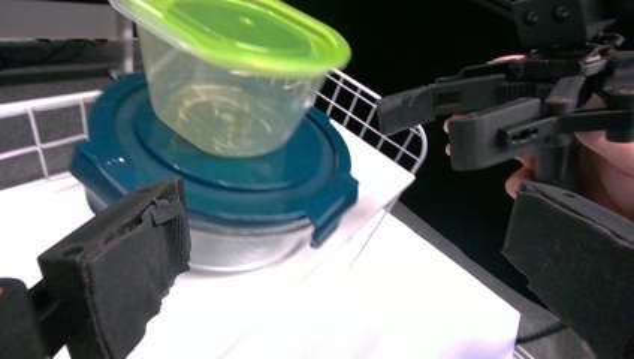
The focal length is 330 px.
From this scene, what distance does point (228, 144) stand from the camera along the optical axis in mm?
164

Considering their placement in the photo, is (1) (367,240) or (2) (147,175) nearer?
(2) (147,175)

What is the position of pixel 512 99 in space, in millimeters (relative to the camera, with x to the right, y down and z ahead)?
(119, -49, 198)

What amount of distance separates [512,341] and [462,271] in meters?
0.123

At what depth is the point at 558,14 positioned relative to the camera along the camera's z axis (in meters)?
0.170

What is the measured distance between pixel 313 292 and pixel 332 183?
0.277m

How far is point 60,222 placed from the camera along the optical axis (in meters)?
0.189

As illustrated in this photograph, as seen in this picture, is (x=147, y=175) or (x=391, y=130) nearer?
(x=147, y=175)

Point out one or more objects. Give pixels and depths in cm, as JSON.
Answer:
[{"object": "blue-lidded container", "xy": [225, 180], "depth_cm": 15.7}]

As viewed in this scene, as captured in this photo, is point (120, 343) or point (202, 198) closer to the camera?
point (120, 343)

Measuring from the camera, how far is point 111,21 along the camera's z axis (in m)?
1.476

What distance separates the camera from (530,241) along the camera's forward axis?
0.079 metres

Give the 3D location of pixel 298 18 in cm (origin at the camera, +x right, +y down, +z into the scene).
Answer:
(-1.1, -9.6, 19.3)

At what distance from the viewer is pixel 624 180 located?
195 millimetres

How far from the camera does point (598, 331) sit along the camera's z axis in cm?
6.5

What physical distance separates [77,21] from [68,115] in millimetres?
406

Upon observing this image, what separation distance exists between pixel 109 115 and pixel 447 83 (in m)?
0.205

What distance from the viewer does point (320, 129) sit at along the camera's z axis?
229 millimetres
